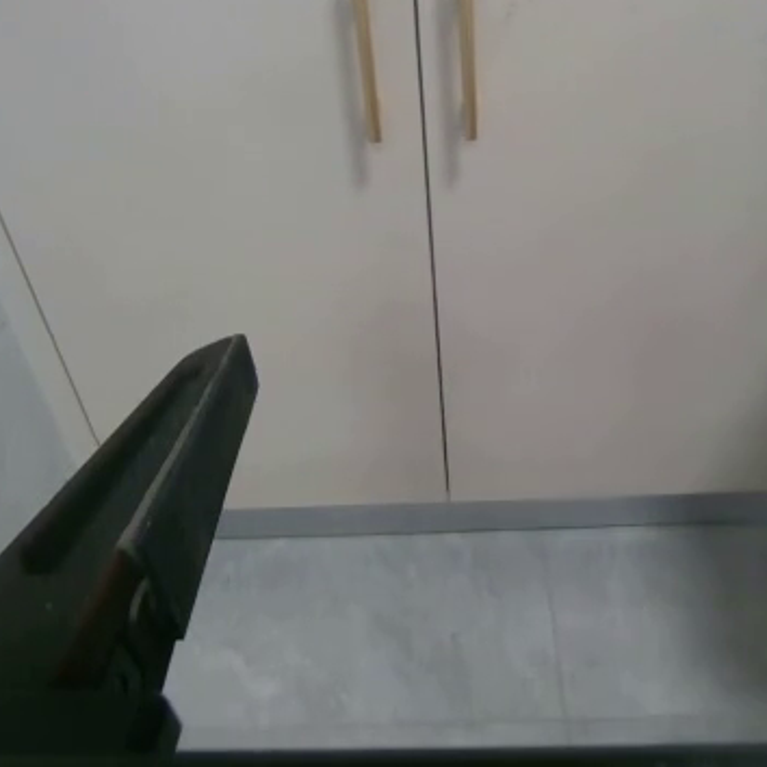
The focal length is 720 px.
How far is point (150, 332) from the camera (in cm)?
75.2
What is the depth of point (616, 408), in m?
0.85
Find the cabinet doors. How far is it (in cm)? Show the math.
Location: (417, 204)
Opposite edges: (16, 254), (427, 226)
Size in the image = √((427 - 16)² + (254 - 226)²) = 412 px
Real size ≈ 40.1 cm
Depth = focal length × real size / size in the image = 720 × 40.1 / 412 = 70.1 cm
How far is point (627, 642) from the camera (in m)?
0.91
